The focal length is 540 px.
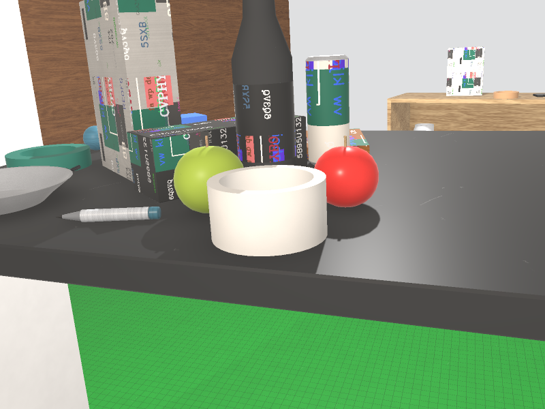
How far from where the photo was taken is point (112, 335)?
202.7 centimetres

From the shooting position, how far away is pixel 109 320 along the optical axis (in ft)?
7.029

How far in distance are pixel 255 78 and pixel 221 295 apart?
0.217m

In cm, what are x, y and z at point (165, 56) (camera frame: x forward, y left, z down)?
(60.8, 12.1, -16.8)

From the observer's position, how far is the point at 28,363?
46.55 inches

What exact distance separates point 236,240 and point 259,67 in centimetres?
18.4

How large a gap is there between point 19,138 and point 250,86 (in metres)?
0.804

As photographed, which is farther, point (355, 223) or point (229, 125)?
point (229, 125)

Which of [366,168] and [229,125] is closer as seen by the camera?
[366,168]

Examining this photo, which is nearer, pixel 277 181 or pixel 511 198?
pixel 277 181

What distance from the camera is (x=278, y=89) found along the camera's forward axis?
1.669 ft

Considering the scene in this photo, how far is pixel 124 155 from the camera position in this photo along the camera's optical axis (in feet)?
2.148

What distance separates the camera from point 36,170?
64.4cm

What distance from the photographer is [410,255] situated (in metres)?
0.384

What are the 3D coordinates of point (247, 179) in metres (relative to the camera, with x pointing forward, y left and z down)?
(0.465, 0.022, -0.022)

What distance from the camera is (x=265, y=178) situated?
469 millimetres

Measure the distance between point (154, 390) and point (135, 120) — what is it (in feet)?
4.226
